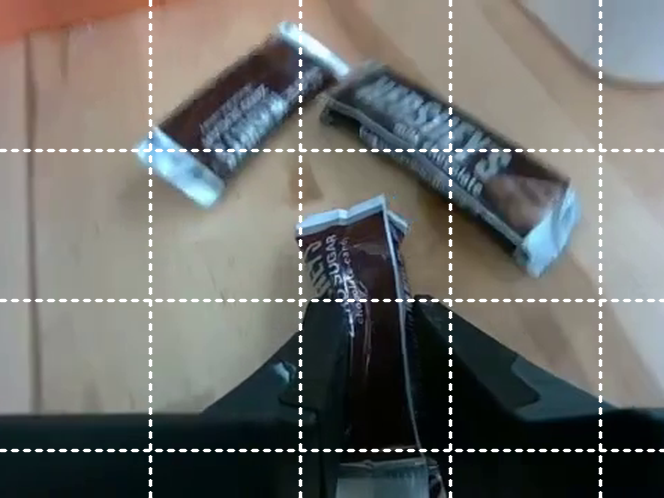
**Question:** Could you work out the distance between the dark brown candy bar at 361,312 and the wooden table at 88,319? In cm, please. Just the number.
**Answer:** 7

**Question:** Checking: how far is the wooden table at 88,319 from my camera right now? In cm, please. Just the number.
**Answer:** 12

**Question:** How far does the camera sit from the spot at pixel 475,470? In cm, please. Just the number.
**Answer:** 7

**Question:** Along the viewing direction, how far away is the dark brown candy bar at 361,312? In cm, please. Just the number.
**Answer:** 10

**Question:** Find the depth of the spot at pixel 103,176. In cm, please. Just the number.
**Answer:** 15

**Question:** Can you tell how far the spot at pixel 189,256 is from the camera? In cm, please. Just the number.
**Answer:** 13

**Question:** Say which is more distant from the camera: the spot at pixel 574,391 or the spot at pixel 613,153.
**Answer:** spot at pixel 613,153

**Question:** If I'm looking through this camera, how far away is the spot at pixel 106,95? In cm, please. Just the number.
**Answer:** 16

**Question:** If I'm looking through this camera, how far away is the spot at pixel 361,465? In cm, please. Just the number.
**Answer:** 9

